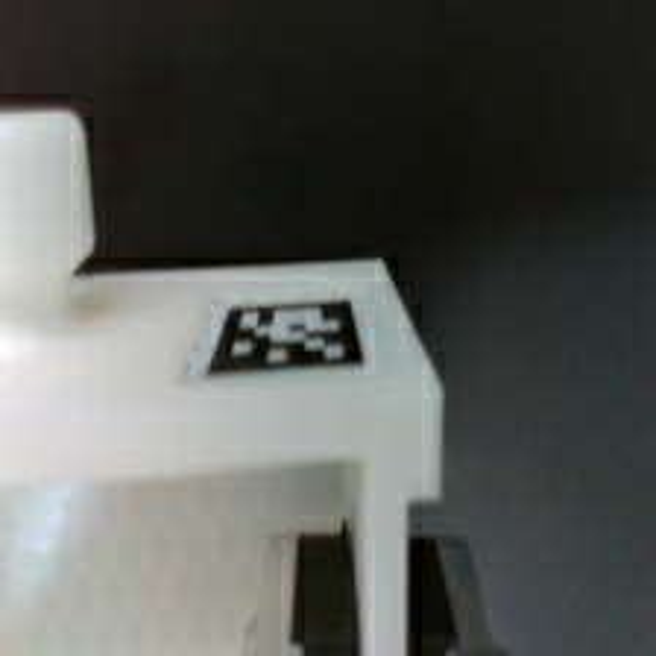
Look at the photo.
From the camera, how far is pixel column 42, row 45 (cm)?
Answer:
The camera is 8.9cm from pixel column 42, row 45.
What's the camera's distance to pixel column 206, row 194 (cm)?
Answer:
The camera is 9.5cm from pixel column 206, row 194.
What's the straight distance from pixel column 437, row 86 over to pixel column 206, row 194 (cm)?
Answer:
Estimated: 4.9cm.
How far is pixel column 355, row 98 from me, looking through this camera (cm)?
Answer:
I'd say 9.3cm.
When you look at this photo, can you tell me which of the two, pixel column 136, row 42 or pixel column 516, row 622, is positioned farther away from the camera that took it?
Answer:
Pixel column 516, row 622 lies farther out.
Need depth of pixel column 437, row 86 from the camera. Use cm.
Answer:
Approximately 9.4cm.
